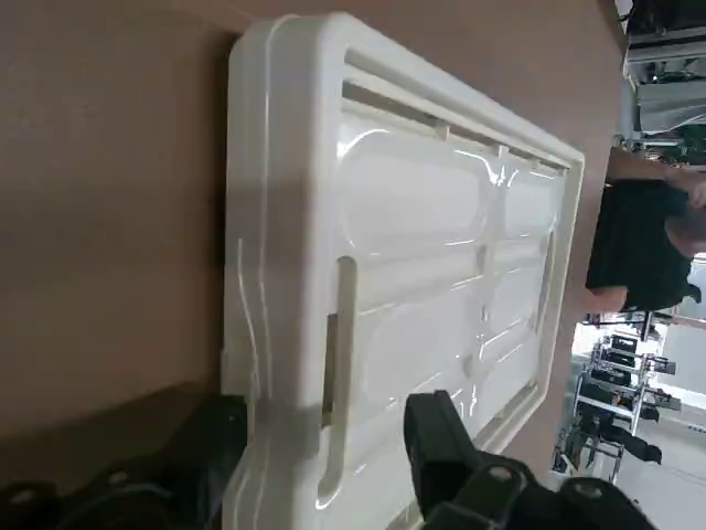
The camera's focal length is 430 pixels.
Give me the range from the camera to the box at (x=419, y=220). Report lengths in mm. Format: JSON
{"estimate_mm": 229}
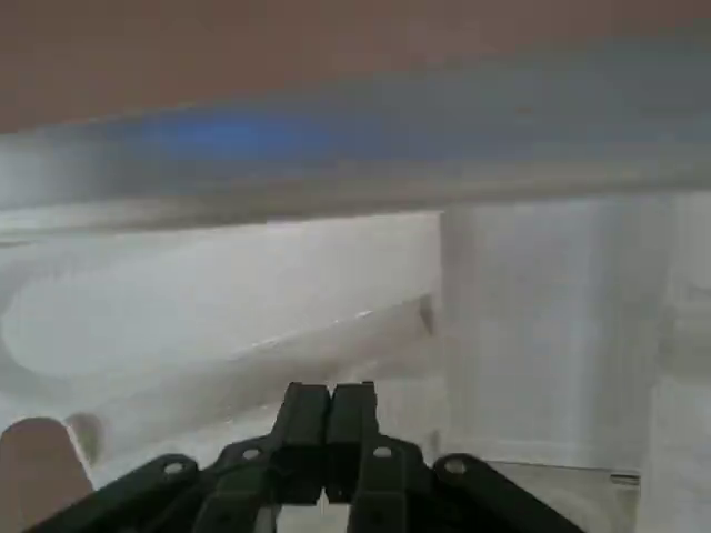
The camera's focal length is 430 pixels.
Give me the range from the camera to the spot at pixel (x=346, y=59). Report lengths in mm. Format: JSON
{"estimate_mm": 261}
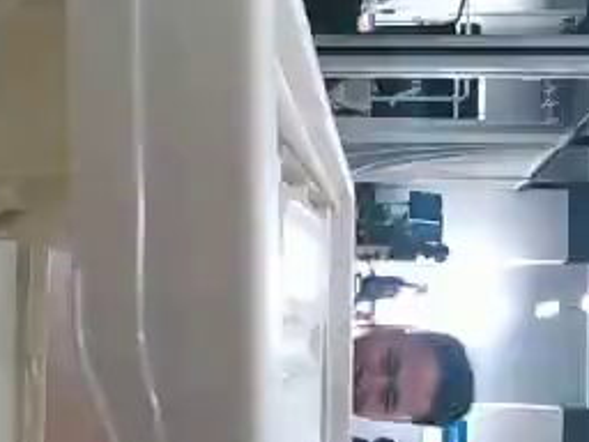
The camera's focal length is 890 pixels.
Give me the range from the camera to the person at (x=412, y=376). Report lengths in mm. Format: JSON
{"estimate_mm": 1563}
